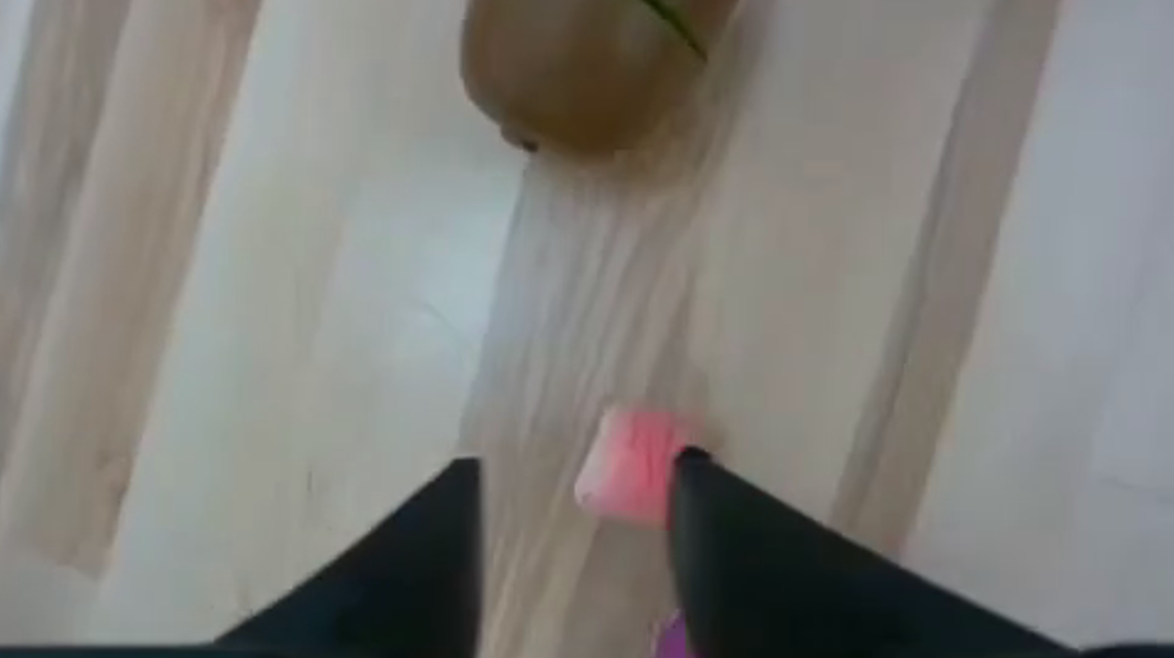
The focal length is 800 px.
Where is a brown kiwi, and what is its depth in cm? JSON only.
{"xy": [600, 8], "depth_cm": 14.6}
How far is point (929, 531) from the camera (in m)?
0.17
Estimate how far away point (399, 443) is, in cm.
20.3
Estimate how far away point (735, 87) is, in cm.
18.1
